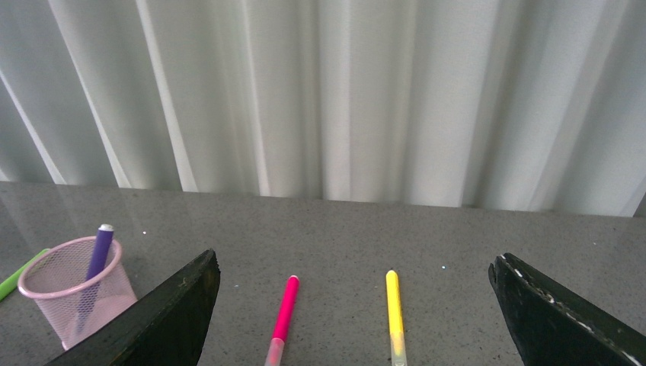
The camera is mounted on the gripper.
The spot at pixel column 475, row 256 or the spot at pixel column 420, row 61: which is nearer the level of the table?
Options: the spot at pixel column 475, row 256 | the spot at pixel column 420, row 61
the spot at pixel column 475, row 256
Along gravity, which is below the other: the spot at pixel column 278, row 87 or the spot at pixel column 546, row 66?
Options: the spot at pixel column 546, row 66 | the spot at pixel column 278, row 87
the spot at pixel column 278, row 87
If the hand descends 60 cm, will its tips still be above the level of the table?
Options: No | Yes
No
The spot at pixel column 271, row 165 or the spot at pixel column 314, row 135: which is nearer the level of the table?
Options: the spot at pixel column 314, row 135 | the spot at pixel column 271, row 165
the spot at pixel column 271, row 165
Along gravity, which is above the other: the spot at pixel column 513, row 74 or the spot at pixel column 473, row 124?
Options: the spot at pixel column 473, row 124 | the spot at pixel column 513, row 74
the spot at pixel column 513, row 74
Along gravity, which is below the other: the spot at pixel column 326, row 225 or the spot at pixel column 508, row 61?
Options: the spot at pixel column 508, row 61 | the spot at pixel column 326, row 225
the spot at pixel column 326, row 225
